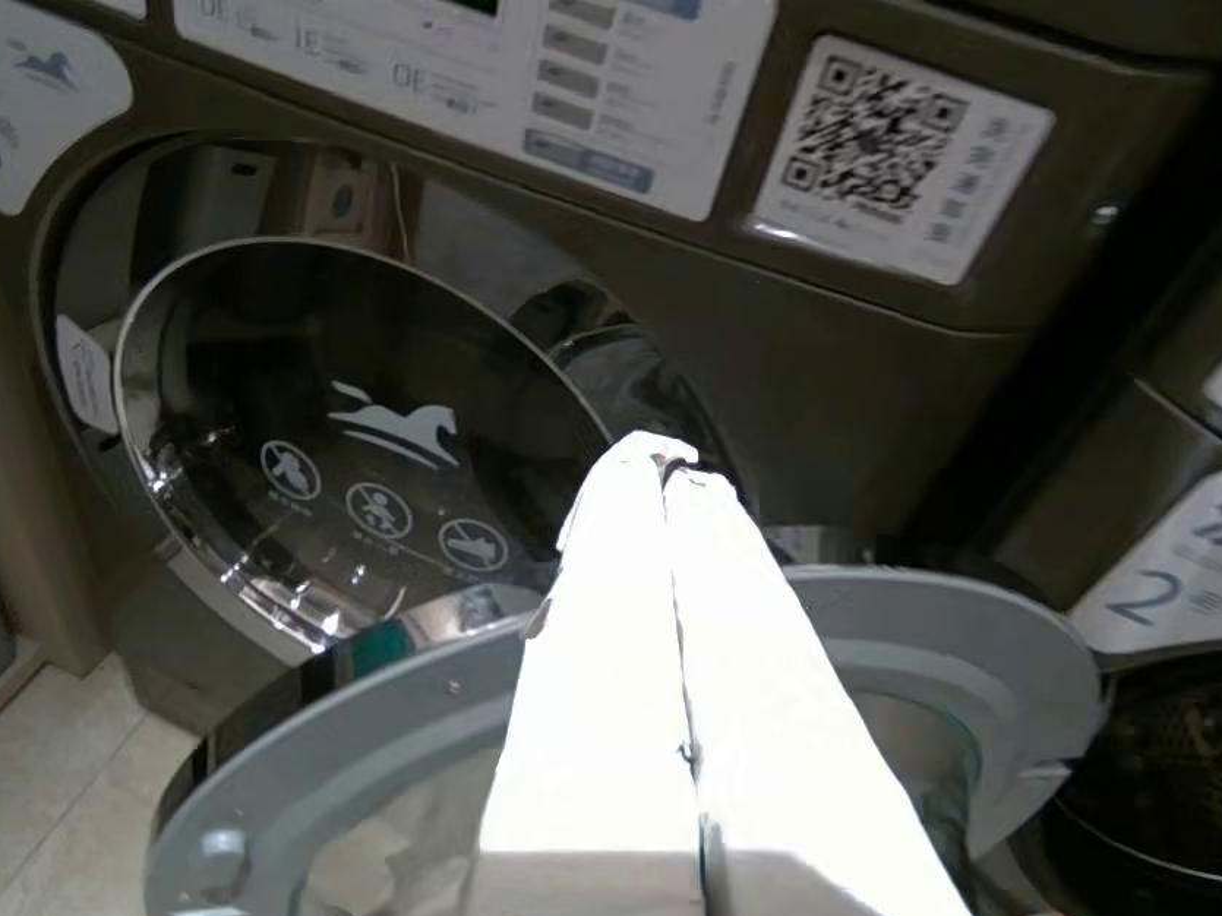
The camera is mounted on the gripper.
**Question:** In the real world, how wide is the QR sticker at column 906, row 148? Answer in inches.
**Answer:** 3.8 inches.

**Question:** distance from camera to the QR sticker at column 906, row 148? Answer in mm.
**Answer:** 390 millimeters.

